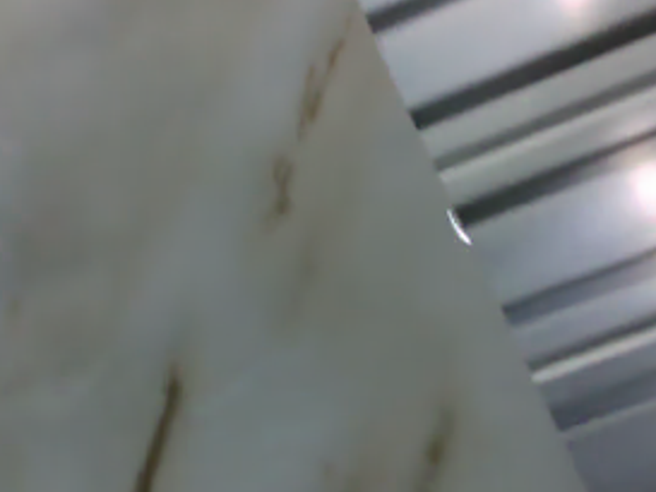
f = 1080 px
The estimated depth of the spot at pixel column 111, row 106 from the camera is 401 mm.
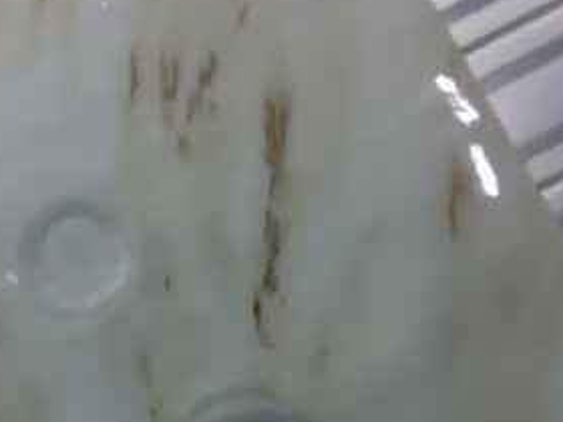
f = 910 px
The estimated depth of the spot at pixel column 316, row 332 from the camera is 423 mm.
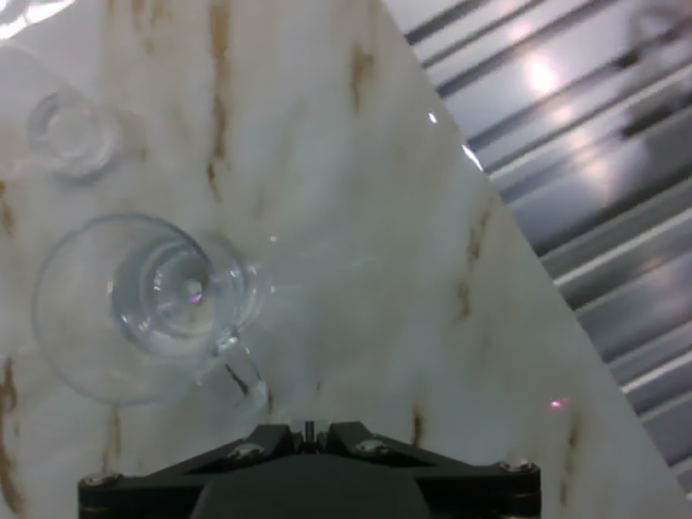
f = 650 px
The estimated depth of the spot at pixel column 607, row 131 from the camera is 414 mm.
